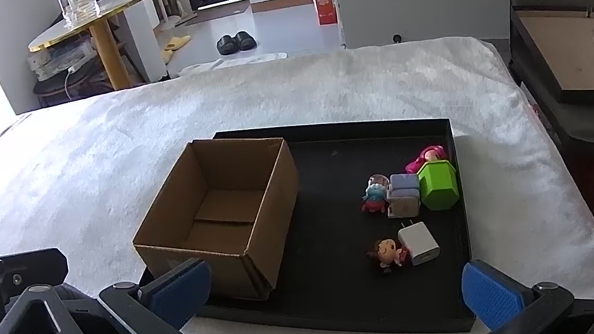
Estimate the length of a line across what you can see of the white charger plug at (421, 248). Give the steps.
Actual size: about 4.9 cm
Endpoints: (408, 225), (429, 261)
Size in pixels = sqrt((429 - 408)^2 + (261 - 225)^2) = 42 px
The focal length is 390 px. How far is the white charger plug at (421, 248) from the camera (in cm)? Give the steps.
Distance = focal length * actual size / size in pixels = 390 * 4.9 / 42 = 45.5 cm
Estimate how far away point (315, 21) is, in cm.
238.2
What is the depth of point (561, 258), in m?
0.386
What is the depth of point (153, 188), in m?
0.604
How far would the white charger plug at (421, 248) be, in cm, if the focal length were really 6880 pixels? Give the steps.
Distance = focal length * actual size / size in pixels = 6880 * 4.9 / 42 = 802.7 cm
